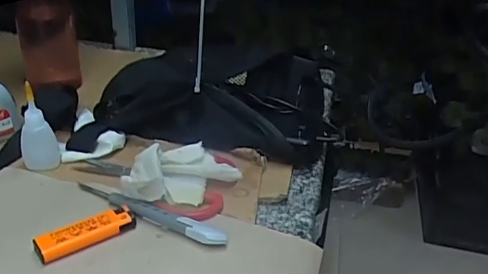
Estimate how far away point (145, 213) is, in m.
0.41
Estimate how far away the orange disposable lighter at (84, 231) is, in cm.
38.9
